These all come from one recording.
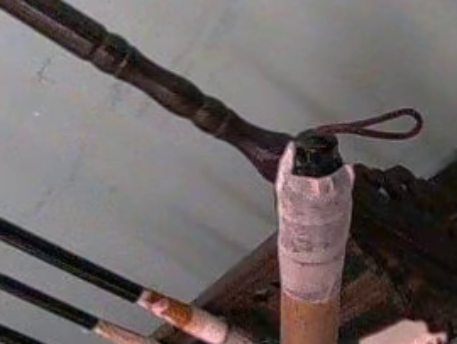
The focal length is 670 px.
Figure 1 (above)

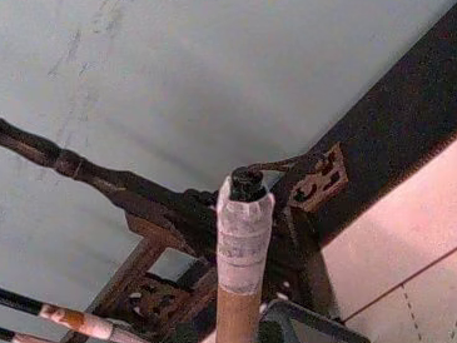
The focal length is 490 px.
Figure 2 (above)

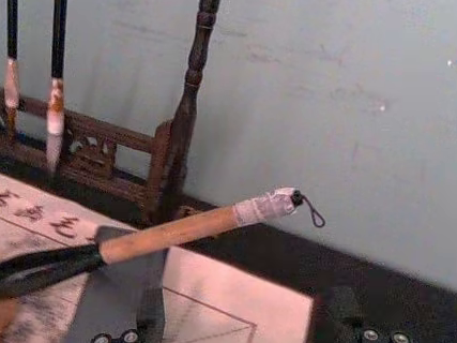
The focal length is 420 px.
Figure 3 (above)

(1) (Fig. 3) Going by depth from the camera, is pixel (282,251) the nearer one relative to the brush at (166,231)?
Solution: no
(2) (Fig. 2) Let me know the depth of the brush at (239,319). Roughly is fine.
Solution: Around 0.14 m.
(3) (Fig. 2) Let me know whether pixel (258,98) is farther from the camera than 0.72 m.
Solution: no
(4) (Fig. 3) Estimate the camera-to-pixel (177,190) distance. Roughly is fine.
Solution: Roughly 0.33 m from the viewpoint.
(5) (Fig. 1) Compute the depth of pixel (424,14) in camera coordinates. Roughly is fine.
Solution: Its depth is about 0.32 m.
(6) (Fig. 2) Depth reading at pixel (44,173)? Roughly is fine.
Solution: It's about 0.38 m away.
